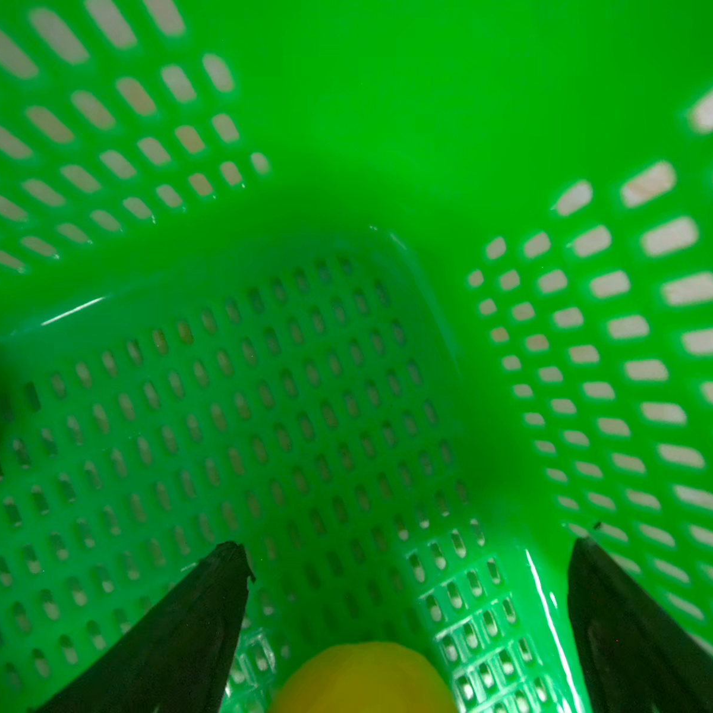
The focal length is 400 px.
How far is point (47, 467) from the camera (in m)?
0.101
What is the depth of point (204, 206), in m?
0.097
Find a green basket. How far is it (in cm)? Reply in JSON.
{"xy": [172, 216], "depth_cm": 9.6}
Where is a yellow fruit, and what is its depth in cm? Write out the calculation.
Pixel: (358, 677)
Opposite edges: (290, 677), (439, 677)
Size in pixels = 439 - 290 = 149 px
True size: about 3.7 cm
Distance from the camera = focal length * true size / size in pixels = 400 * 3.7 / 149 = 9.9 cm
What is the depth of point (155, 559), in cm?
10.4
